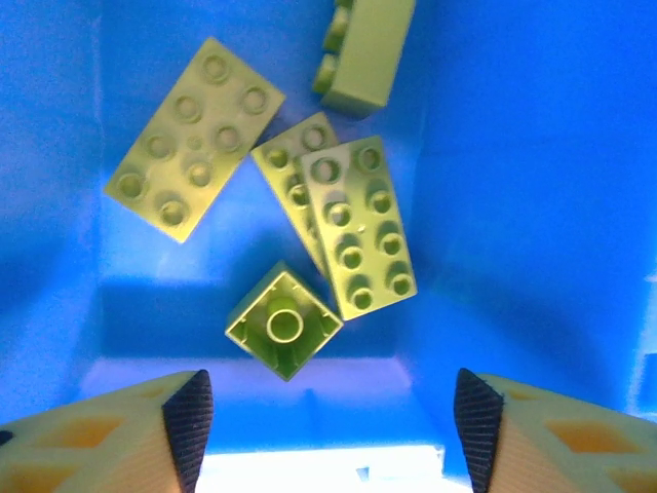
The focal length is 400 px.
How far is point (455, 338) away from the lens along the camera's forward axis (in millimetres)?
135

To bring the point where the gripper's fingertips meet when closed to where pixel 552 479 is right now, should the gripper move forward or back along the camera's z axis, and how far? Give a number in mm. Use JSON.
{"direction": "back", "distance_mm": 38}

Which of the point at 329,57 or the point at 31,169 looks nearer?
the point at 31,169

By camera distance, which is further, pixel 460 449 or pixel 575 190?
pixel 460 449

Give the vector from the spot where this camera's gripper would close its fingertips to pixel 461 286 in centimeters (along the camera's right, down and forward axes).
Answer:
(4.3, -2.1, 4.0)

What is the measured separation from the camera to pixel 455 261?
13.7cm

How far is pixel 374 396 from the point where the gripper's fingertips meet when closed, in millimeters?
68

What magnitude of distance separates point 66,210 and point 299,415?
0.341 ft

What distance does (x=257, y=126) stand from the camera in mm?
137

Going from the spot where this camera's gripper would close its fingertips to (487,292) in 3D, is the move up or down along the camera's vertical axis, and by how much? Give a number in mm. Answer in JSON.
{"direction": "up", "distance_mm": 20}

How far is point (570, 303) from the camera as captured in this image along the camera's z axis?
89 millimetres

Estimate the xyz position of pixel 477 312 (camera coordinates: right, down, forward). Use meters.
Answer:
(0.046, 0.021, 0.123)

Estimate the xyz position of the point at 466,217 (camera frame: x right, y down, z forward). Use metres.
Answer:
(0.046, -0.009, 0.132)

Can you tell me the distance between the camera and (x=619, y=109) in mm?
79

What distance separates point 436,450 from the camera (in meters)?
0.13

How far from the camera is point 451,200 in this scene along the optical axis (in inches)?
5.59

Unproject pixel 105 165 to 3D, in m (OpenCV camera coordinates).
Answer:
(-0.084, -0.030, 0.149)

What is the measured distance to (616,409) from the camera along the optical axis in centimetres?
7.7

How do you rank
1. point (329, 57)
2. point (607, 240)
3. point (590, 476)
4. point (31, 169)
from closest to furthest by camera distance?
point (590, 476) → point (607, 240) → point (31, 169) → point (329, 57)

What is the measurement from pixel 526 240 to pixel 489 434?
2.03 inches

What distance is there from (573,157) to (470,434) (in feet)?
0.21

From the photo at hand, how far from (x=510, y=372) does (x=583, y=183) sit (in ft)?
0.17

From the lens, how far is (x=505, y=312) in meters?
0.11

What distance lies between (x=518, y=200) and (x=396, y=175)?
0.07m

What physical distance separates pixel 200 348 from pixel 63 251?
2.58 inches

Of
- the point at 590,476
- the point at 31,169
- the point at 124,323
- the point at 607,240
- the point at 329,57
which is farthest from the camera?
the point at 124,323

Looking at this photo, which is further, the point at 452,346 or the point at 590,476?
the point at 452,346
